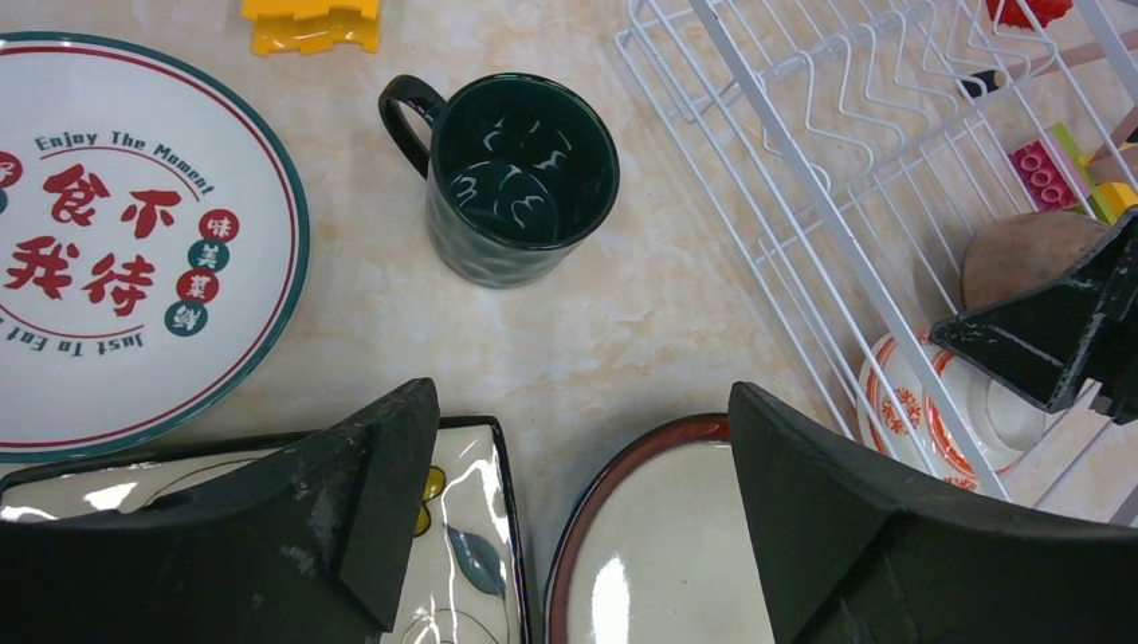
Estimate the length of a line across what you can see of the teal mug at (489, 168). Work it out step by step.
True size ≈ 9.1 cm
Opposite edges: (427, 194), (602, 123)
Apparent size = √((602 - 427)² + (194 - 123)²) = 189 px
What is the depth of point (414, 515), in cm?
13.1
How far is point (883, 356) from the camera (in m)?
0.366
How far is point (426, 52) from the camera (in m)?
0.355
